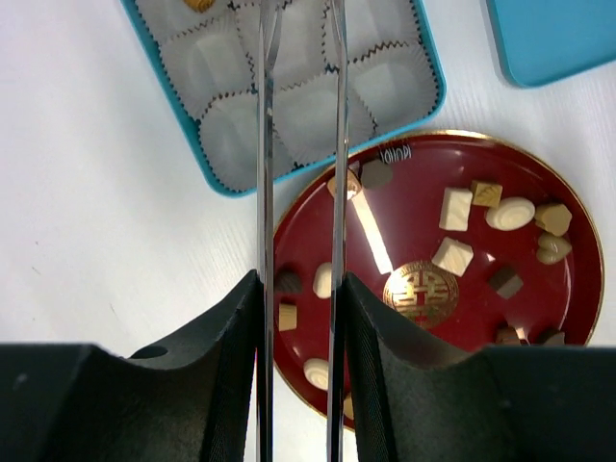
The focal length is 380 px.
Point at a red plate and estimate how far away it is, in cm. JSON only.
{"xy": [561, 294], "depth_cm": 34.9}
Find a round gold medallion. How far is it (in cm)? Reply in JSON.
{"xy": [420, 291], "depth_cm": 35.5}
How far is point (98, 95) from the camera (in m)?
0.322
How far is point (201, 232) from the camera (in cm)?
35.2
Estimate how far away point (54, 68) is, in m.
0.318
